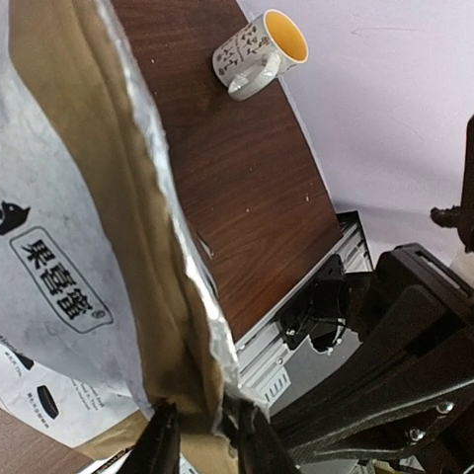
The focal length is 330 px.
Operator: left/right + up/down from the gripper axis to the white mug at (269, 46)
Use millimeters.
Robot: 74 mm right; 167 mm up.
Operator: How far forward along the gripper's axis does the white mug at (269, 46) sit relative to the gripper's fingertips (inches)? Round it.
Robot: Around 15 in.
